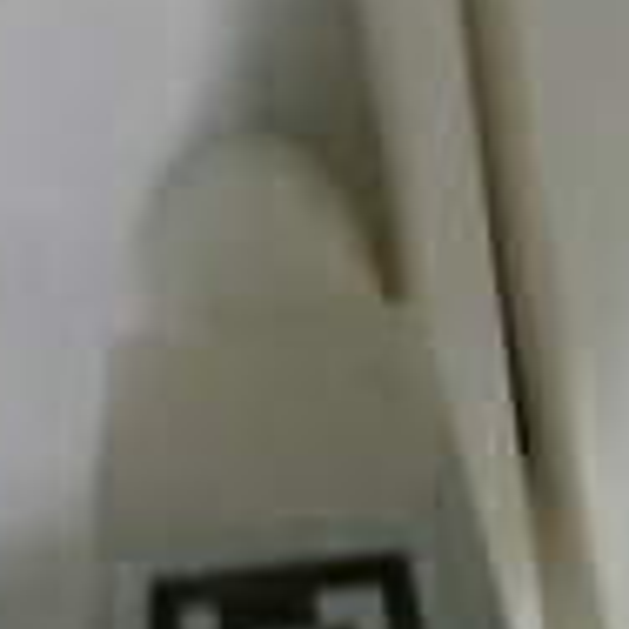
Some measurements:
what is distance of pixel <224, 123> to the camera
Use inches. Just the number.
5.0
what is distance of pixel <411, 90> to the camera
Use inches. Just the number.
4.1
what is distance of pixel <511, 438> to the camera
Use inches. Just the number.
4.5
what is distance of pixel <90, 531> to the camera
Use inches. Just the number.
5.4
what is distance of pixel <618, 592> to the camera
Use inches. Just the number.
4.7
